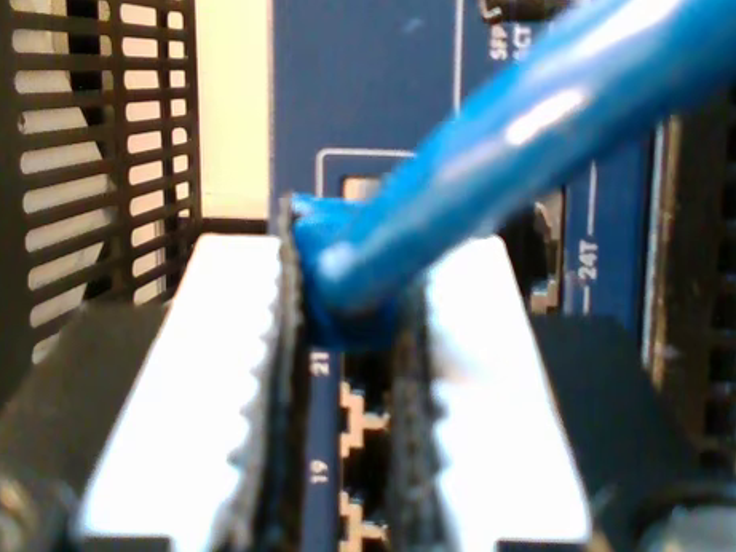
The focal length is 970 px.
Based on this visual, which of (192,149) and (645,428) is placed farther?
(192,149)

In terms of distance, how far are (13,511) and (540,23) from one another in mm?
77

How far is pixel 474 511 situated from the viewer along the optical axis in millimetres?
66

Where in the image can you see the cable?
(557, 115)

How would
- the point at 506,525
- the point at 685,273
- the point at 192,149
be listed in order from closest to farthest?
the point at 506,525 → the point at 685,273 → the point at 192,149

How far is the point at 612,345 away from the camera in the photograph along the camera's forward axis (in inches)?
3.46

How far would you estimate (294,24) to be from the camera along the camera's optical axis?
11.3 centimetres

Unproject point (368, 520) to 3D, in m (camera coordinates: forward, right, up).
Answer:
(0.124, 0.000, -0.031)

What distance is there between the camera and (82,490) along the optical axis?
68 mm

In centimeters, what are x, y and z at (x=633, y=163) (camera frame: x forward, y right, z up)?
(11.0, 3.0, 1.3)

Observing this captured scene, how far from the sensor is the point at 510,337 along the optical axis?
88 mm

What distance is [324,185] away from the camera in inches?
4.61

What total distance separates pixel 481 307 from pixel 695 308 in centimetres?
2.5

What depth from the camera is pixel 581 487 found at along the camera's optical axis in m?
0.068

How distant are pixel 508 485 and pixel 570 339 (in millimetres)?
24

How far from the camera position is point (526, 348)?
8.6cm

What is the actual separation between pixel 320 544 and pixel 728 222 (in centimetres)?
6.5

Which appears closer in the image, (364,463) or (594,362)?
(594,362)
